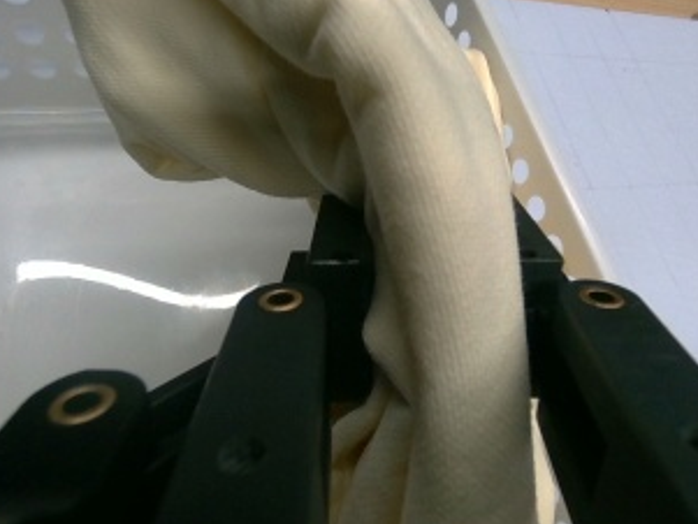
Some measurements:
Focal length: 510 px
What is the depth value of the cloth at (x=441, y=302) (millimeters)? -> Around 72 mm
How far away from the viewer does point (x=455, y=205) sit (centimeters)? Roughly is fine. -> Around 7 cm
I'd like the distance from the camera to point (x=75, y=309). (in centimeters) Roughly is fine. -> Around 18 cm
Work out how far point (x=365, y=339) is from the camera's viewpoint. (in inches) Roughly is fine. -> Around 3 in
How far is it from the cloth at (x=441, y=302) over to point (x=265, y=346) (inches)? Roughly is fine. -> Around 1 in
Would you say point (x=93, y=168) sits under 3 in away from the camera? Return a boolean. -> False
